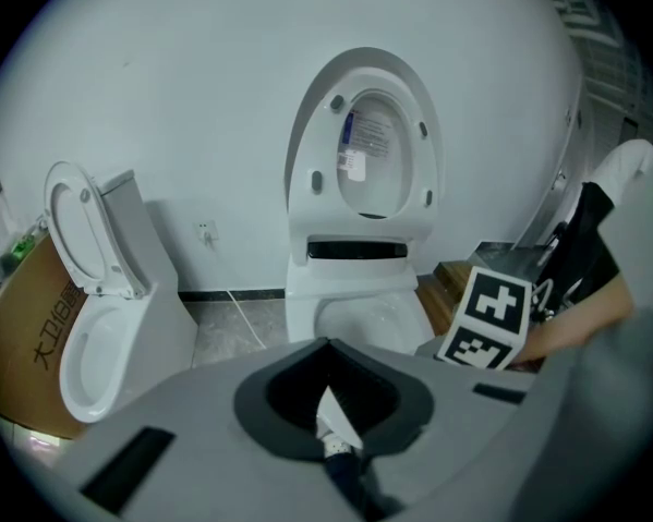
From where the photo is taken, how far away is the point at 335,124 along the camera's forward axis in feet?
0.919

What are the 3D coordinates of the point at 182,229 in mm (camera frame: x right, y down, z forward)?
(-535, -115, 494)

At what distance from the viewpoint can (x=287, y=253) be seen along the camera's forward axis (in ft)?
2.220

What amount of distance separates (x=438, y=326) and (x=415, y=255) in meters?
0.544

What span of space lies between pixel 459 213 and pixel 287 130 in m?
0.899

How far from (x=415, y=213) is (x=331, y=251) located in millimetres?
241

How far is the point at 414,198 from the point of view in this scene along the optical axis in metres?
0.373

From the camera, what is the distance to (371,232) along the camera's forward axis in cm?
40.1

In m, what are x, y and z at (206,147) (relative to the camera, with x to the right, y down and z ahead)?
(-0.344, -0.322, 0.352)

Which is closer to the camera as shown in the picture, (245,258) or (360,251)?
(360,251)

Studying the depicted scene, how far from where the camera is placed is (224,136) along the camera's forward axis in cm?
34.7

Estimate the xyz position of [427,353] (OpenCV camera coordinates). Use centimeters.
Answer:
(15.9, 14.8, 21.6)

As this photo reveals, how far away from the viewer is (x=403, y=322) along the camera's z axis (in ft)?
1.525

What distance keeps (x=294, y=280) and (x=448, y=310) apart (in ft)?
3.053

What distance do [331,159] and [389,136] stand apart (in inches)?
8.09

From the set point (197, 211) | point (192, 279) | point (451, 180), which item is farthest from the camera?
point (192, 279)

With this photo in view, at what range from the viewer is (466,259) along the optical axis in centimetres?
106.5

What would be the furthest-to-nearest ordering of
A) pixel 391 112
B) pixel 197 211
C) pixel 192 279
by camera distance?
pixel 192 279 > pixel 197 211 > pixel 391 112

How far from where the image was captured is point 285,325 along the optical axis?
0.767 m

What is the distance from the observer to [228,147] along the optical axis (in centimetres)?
37.1

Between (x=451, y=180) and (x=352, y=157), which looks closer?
(x=352, y=157)

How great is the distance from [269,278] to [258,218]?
314mm
